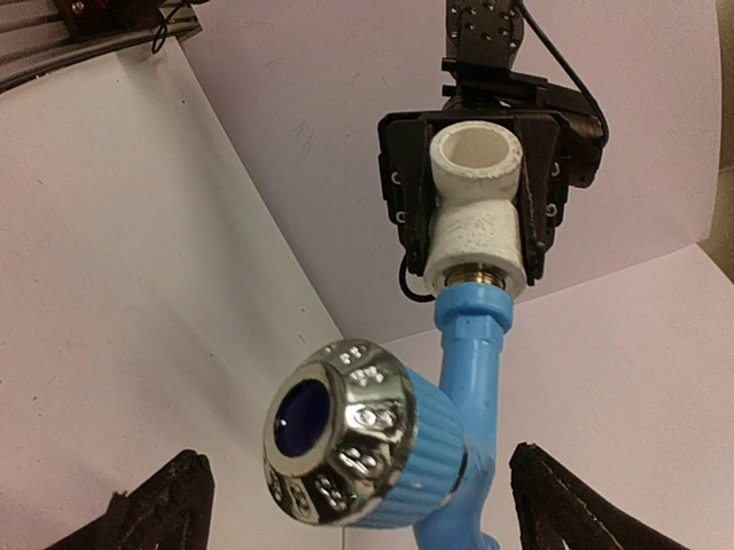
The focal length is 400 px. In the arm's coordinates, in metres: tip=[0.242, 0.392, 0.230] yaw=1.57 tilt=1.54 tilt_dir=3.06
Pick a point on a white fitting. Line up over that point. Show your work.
White fitting: pixel (475, 154)
Where the gripper would land: (367, 473)
Error right in the picture ≈ -0.039 m, after correcting for the viewing angle (in raw pixels, the point is right of the landing spot)
Error up in the picture ≈ 0.093 m
Picture right, in the arm's axes = (cos(yaw), sin(yaw)) = (cos(1.57), sin(1.57)) = (0.001, 1.000)
Picture up, in the arm's axes = (-sin(yaw), cos(yaw)) = (-1.000, 0.001)
Move = error right · picture right + error up · picture up = -0.039 · (0.001, 1.000) + 0.093 · (-1.000, 0.001) = (-0.093, -0.039) m
New position = tip + move = (0.242, 0.392) + (-0.093, -0.039) = (0.149, 0.353) m
Length of the move = √((-0.093)² + (-0.039)²) = 0.101 m
Already lined up (within 0.02 m)? 0.101 ≥ 0.02, so no
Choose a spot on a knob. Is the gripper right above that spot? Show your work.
Knob: pixel (365, 449)
Where the gripper would land: (367, 473)
Error right in the picture ≈ -0.032 m
Error up in the picture ≈ -0.014 m, after correcting for the viewing angle (in raw pixels, the point is above the landing spot)
Picture right, in the arm's axes = (cos(yaw), sin(yaw)) = (cos(1.57), sin(1.57)) = (0.001, 1.000)
Picture up, in the arm's axes = (-sin(yaw), cos(yaw)) = (-1.000, 0.001)
Move = error right · picture right + error up · picture up = -0.032 · (0.001, 1.000) + (-0.014) · (-1.000, 0.001) = (0.014, -0.032) m
New position = tip + move = (0.242, 0.392) + (0.014, -0.032) = (0.256, 0.360) m
Length of the move = √(0.014² + (-0.032)²) = 0.035 m
Lined up (within 0.02 m)? 0.035 ≥ 0.02, so no
